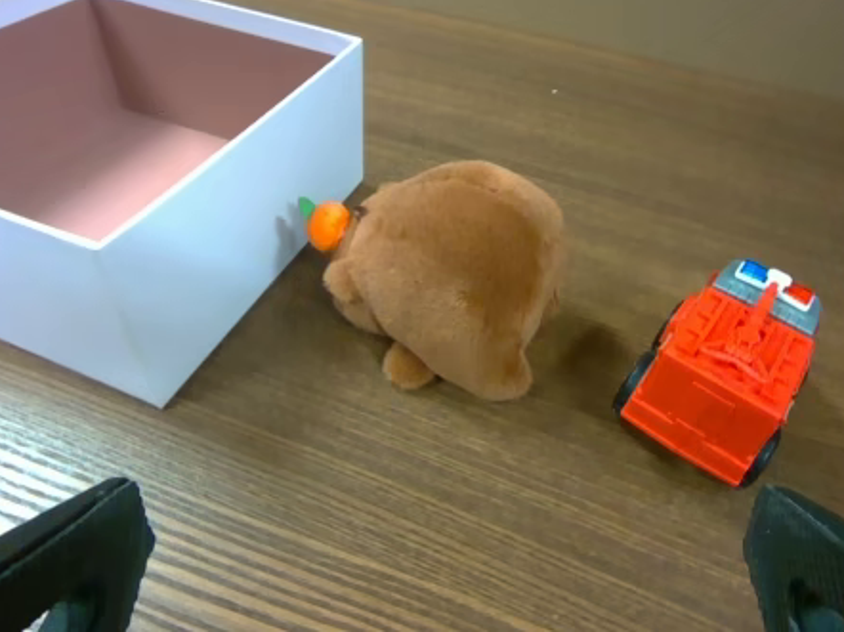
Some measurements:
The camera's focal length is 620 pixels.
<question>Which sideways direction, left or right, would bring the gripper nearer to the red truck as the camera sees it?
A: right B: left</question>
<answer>A: right</answer>
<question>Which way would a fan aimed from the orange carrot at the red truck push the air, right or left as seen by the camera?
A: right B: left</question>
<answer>A: right</answer>
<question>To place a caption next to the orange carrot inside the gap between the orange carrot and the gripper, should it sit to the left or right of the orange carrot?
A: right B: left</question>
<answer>A: right</answer>
